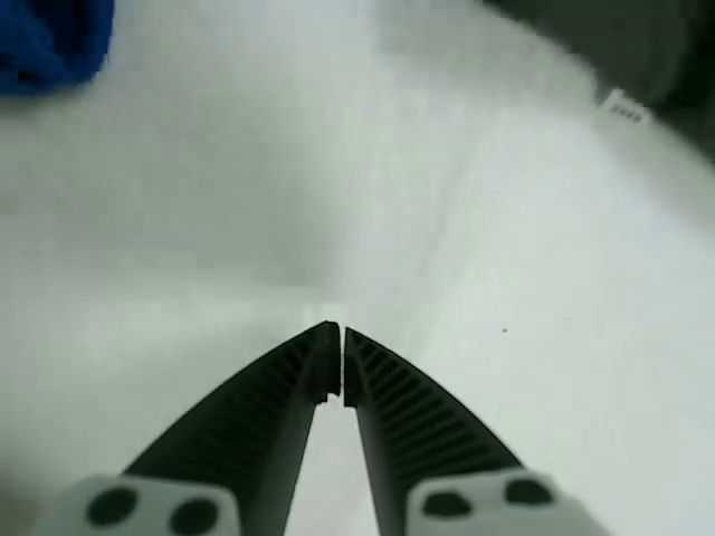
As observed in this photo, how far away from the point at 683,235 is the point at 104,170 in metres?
0.17

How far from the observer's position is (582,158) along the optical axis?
14.4 cm

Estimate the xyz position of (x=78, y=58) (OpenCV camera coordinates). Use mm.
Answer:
(-63, -47, 118)

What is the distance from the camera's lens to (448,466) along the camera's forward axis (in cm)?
8.3

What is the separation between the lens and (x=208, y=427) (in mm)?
90

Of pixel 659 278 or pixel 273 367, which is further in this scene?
pixel 659 278

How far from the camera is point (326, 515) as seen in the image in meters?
0.19

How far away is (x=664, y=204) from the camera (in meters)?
0.15

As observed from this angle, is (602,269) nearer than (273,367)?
No

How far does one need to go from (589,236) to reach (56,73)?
14.9 centimetres

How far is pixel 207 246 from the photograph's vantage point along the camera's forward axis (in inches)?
5.70

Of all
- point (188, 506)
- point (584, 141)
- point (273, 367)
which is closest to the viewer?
point (188, 506)

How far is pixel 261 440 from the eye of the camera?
88 millimetres

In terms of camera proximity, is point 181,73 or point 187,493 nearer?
point 187,493

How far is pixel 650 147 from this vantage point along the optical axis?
5.71 inches

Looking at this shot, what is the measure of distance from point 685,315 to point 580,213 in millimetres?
54

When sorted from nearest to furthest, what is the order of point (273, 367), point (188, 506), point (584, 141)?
point (188, 506) → point (273, 367) → point (584, 141)

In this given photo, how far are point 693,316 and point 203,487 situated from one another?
0.16m

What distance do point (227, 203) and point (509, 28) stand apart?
3.43 inches

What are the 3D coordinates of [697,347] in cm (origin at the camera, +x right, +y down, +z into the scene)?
(11.5, 2.9, 16.9)

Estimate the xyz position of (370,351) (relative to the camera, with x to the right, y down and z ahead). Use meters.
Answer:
(0.005, 0.021, 0.120)

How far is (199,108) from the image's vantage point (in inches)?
5.16

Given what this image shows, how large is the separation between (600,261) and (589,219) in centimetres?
1.5
